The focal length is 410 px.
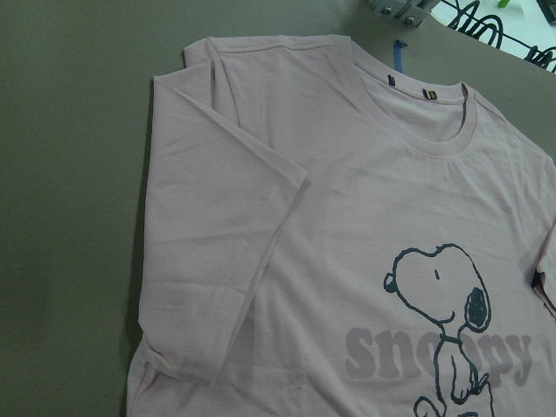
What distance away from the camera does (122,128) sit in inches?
10.67

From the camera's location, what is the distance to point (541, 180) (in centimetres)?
47.5

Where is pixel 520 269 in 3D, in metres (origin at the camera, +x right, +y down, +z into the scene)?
(0.244, 0.062, 0.408)

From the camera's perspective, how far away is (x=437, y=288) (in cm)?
35.1

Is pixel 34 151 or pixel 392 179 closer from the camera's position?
pixel 34 151

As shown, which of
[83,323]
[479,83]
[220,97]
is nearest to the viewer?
[83,323]

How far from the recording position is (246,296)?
27.1 cm

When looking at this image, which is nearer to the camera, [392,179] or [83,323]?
[83,323]

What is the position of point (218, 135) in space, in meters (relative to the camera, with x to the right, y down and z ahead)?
(-0.044, -0.054, 0.301)

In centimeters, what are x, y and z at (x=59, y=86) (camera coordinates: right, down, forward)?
(-14.0, -7.8, 26.1)

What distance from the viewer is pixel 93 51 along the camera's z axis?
10.98 inches

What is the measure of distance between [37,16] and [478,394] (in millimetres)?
435

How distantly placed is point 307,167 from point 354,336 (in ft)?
0.442

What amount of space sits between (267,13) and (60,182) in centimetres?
23.3

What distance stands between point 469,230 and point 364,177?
126 mm

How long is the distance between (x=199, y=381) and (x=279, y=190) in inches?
5.64

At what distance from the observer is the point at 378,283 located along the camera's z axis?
0.324m

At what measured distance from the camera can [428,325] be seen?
333mm

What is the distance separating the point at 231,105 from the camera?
1.035 ft

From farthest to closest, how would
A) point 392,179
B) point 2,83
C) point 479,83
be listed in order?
point 479,83, point 392,179, point 2,83

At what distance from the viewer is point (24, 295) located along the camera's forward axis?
21.8 centimetres

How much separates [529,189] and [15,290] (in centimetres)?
49.2
